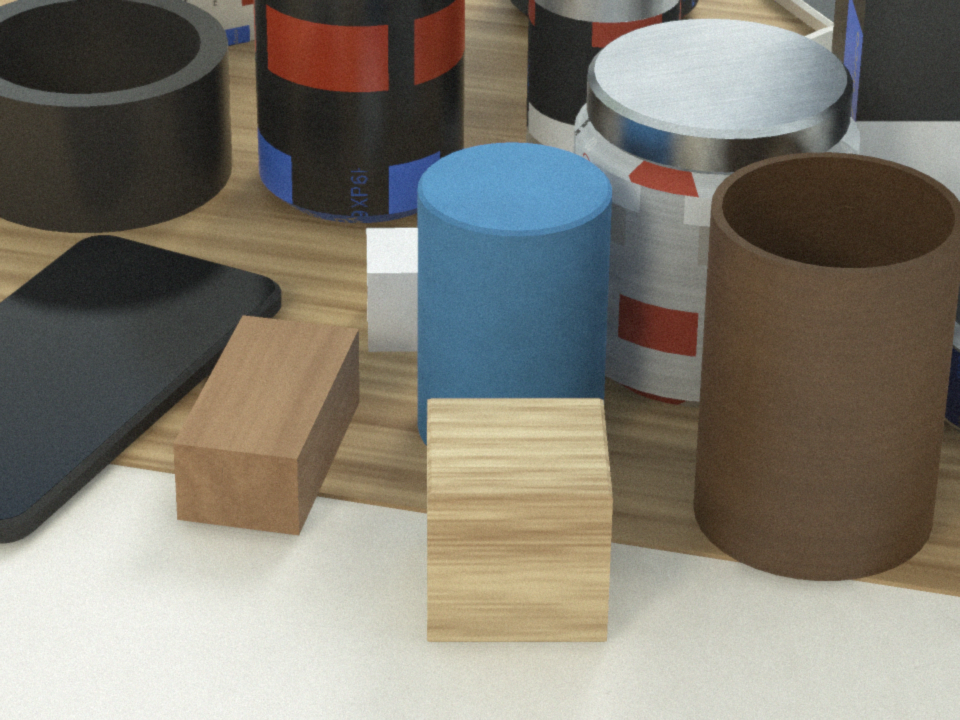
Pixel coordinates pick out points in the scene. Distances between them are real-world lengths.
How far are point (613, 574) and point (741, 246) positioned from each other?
107 mm

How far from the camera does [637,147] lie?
34.21 inches

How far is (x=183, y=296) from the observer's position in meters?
0.95

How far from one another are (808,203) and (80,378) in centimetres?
23.1

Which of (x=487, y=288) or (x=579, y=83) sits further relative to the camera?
(x=579, y=83)

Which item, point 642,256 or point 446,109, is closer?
point 642,256

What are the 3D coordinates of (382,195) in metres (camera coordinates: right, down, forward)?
(-0.033, -0.056, 0.996)

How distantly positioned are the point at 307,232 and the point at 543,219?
182 mm

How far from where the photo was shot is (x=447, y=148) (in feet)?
3.29

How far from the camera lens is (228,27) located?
112.0 centimetres

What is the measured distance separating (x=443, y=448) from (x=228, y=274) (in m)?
0.18

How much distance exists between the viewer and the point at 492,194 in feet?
2.78

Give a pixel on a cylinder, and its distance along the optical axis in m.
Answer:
[512,275], 0.837 m

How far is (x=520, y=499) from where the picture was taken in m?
0.78

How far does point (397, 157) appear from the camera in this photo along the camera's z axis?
0.99m

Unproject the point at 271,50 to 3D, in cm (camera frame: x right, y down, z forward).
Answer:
(-7.0, -10.3, 98.2)

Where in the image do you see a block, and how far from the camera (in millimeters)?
[267, 425], 848 millimeters

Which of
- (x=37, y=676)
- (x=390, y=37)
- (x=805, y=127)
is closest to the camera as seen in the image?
(x=37, y=676)

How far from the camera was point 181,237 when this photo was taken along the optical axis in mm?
997
